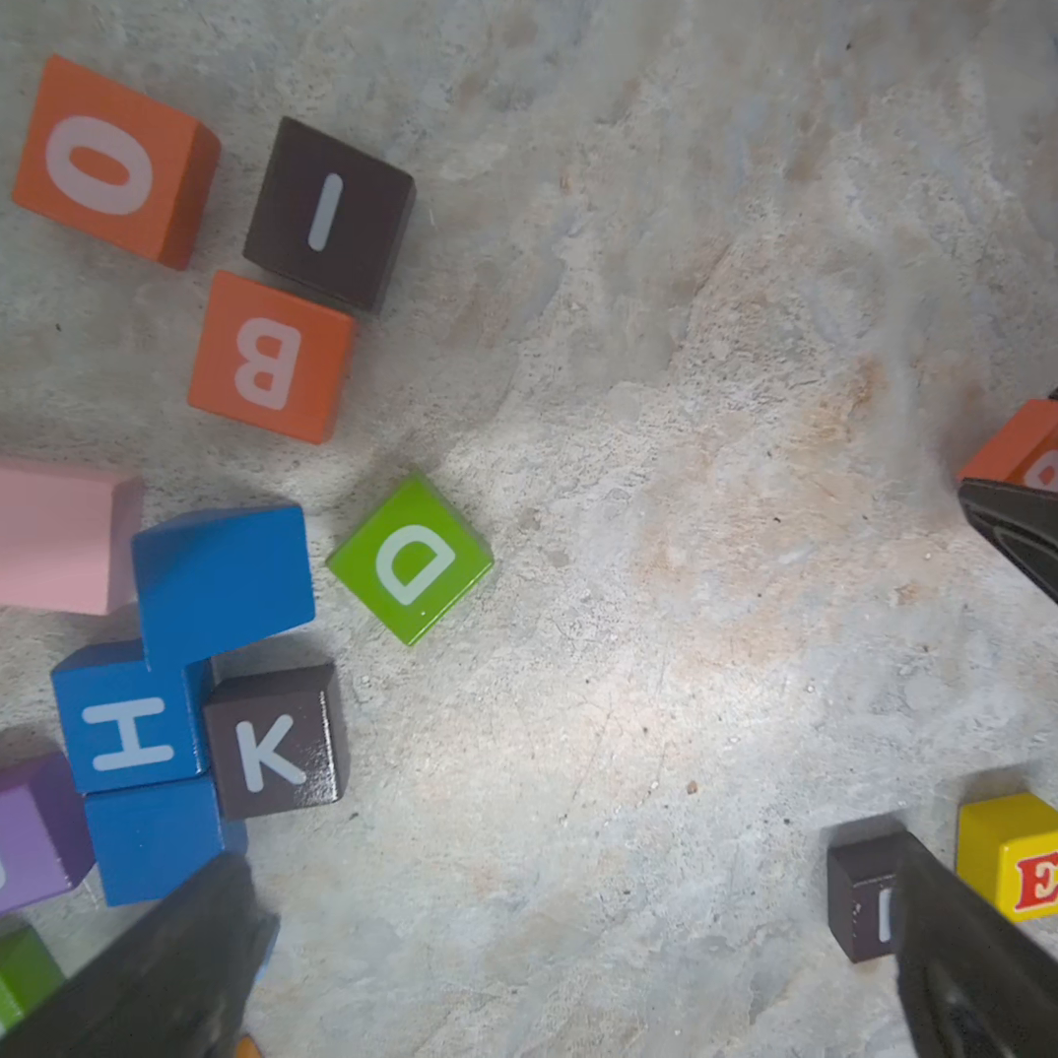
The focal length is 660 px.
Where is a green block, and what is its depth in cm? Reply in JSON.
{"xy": [411, 559], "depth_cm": 15.9}
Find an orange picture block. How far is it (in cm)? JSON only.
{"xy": [273, 346], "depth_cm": 14.6}
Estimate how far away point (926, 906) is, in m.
0.085
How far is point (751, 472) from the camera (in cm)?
18.6
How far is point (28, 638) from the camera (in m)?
0.161
